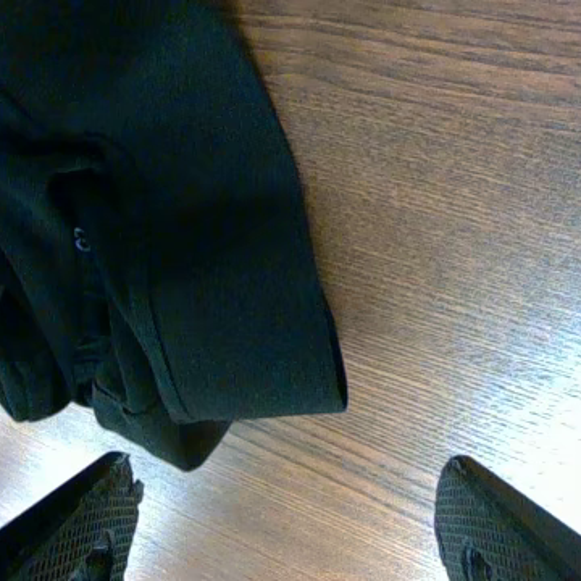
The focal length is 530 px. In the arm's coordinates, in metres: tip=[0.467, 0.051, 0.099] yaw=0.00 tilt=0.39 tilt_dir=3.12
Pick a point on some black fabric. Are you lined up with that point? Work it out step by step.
Black fabric: at (58, 196)
Going straight down, the gripper lands at: (403, 274)
Gap right in the image ≈ -0.127 m
Gap up in the image ≈ 0.021 m
Image right, in the arm's axes = (cos(yaw), sin(yaw)) = (cos(0.00), sin(0.00)) = (1.000, 0.000)
Image up, in the arm's axes = (-sin(yaw), cos(yaw)) = (0.000, 1.000)
Move = gap right × image right + gap up × image up = -0.127 × (1.000, 0.000) + 0.021 × (0.000, 1.000) = (-0.127, 0.021) m
Goal = tip + move = (0.467, 0.051) + (-0.127, 0.021) = (0.340, 0.072) m
Distance to move = √((-0.127)² + 0.021²) = 0.129 m
Lined up (within 0.02 m)? 0.129 ≥ 0.02, so no
